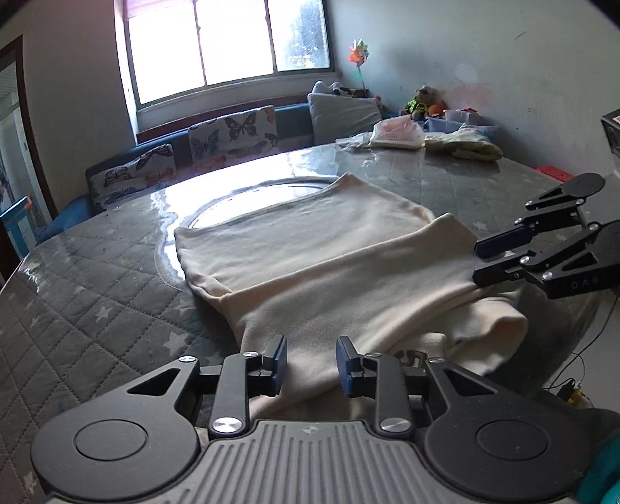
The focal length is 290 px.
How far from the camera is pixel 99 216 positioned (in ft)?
1.773

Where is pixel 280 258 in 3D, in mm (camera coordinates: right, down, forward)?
(-32, -14, 291)

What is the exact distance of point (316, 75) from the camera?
8.109ft

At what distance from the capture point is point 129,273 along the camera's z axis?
1.007 feet

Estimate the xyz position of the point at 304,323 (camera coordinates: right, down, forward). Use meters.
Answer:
(-0.005, 0.035, 0.195)

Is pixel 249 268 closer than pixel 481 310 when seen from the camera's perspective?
No

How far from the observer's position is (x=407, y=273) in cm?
22.9

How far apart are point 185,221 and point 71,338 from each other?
25.1 cm

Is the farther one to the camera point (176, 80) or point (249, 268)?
point (176, 80)

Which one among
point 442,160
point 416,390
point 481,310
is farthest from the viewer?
point 442,160

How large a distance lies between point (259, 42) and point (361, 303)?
10.097ft

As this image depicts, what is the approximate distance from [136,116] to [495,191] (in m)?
2.680

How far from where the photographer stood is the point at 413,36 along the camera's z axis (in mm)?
1566

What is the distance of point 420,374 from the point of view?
93 mm

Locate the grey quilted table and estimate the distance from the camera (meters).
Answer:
(97, 271), 0.324 meters

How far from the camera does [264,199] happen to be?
44.3cm

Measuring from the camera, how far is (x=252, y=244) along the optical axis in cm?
32.4

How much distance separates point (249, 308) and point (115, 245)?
1.077ft

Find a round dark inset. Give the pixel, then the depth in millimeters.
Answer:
(248, 198), 459 millimeters
